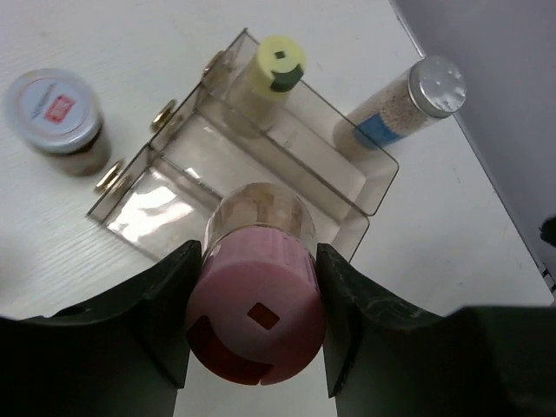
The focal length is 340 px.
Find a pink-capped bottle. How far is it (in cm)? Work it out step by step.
Position in the image: (256, 317)
Edge pixels: (197, 284), (316, 284)
Span in pixels = 316 - 197 = 119 px
True span ≈ 3.6 cm
Depth = focal length × true span / span in pixels = 340 × 3.6 / 119 = 10.3 cm
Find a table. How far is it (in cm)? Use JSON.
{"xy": [130, 35], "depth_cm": 37.0}
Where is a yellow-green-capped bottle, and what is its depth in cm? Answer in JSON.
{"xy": [271, 70], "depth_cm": 29.8}
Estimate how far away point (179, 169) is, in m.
0.366
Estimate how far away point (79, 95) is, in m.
0.256
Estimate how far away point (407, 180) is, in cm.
47.3
